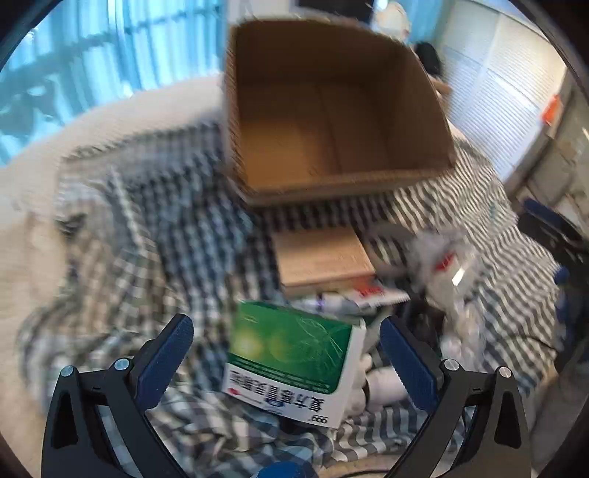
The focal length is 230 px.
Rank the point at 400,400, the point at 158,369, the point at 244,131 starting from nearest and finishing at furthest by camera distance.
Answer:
the point at 158,369, the point at 400,400, the point at 244,131

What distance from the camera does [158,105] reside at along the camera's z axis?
293 millimetres

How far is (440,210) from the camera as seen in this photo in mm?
357

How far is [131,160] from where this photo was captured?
0.810ft

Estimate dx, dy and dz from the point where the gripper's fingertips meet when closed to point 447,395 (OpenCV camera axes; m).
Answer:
(0.049, 0.011, -0.085)

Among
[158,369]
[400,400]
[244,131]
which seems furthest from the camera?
[244,131]

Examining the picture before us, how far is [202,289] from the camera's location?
0.255 m

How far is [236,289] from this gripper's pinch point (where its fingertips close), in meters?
0.145

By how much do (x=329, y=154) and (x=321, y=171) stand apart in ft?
0.101

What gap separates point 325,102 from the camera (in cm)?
30.5

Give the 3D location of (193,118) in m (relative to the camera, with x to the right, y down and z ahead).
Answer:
(-0.149, -0.203, 0.286)

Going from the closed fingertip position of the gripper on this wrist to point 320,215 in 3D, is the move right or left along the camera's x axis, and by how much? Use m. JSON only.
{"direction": "right", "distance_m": 0.044}

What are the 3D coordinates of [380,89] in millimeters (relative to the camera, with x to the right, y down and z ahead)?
(155, -272, 292)

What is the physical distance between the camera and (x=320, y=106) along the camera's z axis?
0.999ft

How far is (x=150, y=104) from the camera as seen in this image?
294mm

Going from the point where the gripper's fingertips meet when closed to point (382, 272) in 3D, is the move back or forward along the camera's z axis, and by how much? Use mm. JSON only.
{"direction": "forward", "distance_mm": 157}

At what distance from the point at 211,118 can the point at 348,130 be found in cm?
21.6

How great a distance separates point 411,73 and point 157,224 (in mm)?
420

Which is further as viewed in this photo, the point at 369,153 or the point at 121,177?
the point at 369,153

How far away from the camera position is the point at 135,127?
267 millimetres

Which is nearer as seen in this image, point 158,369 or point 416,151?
point 158,369

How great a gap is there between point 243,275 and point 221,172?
14.1cm

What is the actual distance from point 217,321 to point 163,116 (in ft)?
1.073

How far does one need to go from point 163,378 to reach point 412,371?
0.318 feet

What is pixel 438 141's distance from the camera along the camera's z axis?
25.0cm

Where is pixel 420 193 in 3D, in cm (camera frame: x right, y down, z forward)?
(24.8, -10.4, 36.7)
